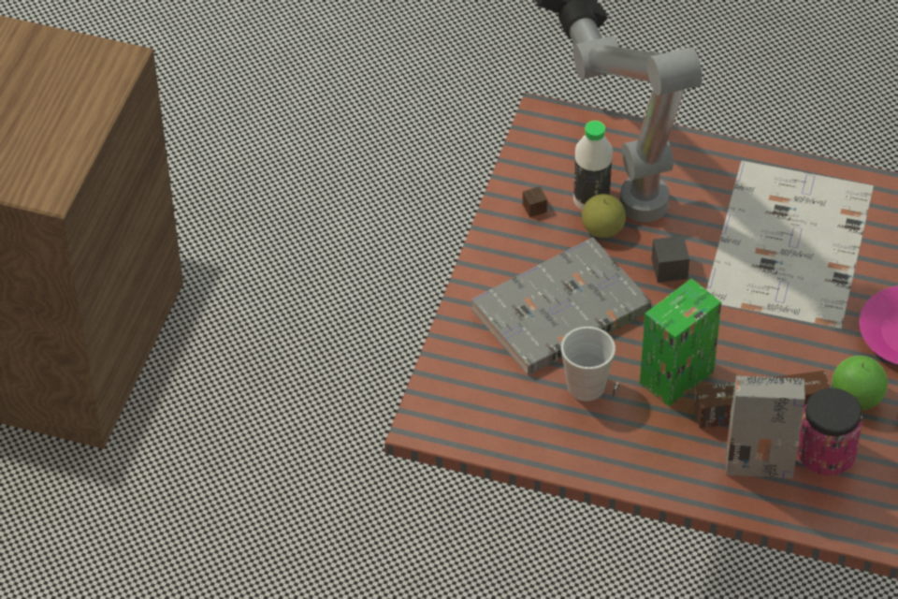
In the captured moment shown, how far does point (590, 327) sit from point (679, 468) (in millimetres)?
243

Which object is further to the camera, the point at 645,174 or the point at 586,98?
the point at 586,98

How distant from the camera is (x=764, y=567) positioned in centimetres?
482.9

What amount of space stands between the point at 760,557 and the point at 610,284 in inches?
37.40

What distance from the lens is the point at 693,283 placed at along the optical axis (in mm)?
3905

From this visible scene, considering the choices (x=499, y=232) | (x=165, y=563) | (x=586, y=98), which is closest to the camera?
(x=499, y=232)

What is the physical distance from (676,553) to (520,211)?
918 mm

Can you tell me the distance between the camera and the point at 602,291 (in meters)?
4.078

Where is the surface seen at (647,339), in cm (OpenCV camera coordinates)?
(28.6, 5.7, 390.5)

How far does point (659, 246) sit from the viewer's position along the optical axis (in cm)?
410.2

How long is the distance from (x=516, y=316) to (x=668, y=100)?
401 mm

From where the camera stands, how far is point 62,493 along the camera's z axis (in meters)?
4.942

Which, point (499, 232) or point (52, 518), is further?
point (52, 518)

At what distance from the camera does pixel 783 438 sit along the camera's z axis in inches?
150.08

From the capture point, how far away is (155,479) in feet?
16.275

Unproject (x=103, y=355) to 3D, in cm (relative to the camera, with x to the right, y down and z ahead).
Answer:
(-62.1, 10.0, 487.2)

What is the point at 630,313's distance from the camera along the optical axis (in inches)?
159.60
